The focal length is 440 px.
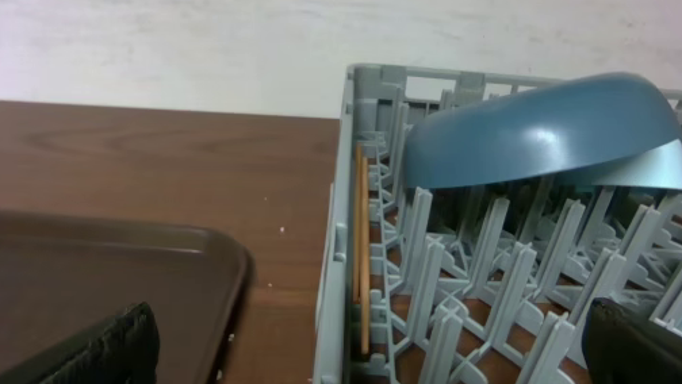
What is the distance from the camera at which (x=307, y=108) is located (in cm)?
61.0

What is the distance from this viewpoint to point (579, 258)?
35.7 cm

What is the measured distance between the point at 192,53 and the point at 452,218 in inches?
15.72

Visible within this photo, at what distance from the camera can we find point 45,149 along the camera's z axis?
0.497m

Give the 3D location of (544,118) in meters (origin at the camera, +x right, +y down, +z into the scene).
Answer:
(0.120, -0.043, 0.250)

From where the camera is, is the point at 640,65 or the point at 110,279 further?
the point at 640,65

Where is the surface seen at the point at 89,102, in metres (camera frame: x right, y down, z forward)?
(-0.339, -0.122, 0.603)

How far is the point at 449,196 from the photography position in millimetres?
382

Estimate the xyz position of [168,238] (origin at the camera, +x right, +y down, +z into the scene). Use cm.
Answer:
(-14.2, 3.8, 37.1)

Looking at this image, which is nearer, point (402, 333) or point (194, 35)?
point (402, 333)

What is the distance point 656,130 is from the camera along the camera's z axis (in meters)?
0.252

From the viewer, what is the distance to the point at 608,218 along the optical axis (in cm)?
41.0

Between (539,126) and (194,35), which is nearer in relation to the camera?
(539,126)

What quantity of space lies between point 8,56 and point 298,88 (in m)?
0.369

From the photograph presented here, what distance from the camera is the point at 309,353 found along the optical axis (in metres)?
0.294

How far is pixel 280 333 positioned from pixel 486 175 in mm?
173

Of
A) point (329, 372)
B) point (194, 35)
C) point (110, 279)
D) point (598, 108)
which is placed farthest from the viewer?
point (194, 35)

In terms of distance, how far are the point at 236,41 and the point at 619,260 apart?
0.491 metres

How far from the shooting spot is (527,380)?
0.749 feet

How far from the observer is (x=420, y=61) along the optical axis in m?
0.575

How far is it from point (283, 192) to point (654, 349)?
1.312ft

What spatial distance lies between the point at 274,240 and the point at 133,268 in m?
0.112

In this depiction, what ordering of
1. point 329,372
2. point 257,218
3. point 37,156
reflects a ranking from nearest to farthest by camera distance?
point 329,372
point 257,218
point 37,156
